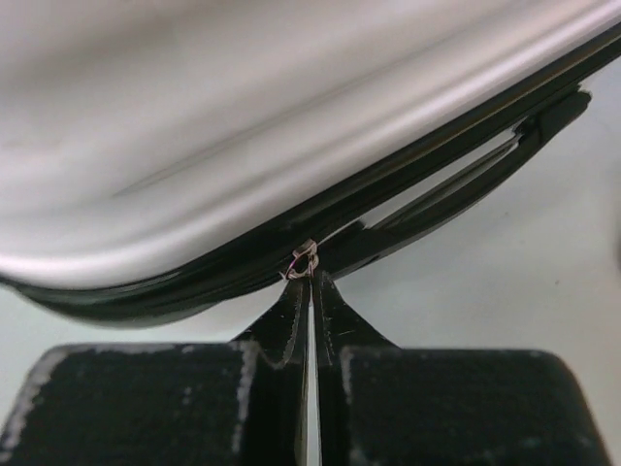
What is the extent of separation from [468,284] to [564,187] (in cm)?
12.0

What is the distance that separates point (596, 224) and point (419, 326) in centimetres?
16.2

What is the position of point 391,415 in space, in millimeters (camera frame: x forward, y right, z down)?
(31, 6, 15)

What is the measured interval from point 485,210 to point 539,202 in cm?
4.4

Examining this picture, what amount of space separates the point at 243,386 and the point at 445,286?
242 millimetres

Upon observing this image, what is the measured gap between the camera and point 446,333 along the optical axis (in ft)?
0.796

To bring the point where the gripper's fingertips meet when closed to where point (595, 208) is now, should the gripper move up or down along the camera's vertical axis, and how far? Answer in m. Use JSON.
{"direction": "up", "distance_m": 0.033}

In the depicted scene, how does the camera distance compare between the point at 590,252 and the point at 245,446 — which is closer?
the point at 245,446

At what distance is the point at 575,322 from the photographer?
9.83 inches

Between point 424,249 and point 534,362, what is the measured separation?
0.240 meters

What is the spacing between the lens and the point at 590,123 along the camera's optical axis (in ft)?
1.059

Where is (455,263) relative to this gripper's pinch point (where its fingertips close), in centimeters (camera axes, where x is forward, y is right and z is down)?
(11.4, 9.8, 0.7)

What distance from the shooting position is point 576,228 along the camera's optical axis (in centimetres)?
28.0

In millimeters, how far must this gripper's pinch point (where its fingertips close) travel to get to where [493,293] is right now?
163

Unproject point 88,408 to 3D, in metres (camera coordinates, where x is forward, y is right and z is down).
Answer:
(0.031, -0.019, 0.015)

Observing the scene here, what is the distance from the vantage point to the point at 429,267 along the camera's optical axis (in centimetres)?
26.1

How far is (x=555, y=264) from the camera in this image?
0.267 metres

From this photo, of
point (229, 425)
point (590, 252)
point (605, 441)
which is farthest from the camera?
point (590, 252)

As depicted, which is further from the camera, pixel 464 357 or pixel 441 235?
pixel 441 235

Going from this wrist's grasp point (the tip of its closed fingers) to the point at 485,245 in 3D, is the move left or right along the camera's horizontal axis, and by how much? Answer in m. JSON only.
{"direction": "right", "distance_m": 0.123}

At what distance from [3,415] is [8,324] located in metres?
0.052

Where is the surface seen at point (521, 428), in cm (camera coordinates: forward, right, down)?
(3.0, 1.7, 1.6)

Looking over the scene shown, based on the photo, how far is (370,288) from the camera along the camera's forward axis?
0.253 meters

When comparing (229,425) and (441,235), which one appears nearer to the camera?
(229,425)

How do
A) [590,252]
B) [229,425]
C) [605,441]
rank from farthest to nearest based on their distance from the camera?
[590,252] → [605,441] → [229,425]

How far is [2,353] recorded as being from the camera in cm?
22.4

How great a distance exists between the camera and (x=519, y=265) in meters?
0.265
